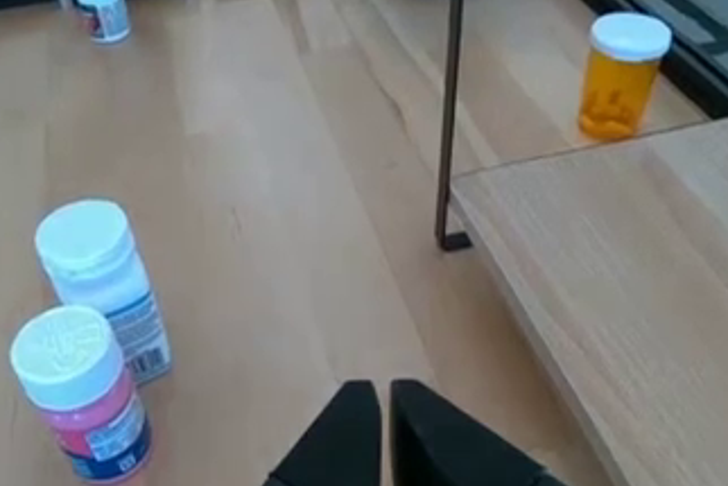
> sideways + vertical offset from gripper axis to the orange bottle
A. 166 mm to the right and 19 mm up
B. 166 mm to the left and 19 mm up
A
> Estimate depth: the orange bottle.
A. 431 mm
B. 301 mm
C. 616 mm
D. 211 mm
A
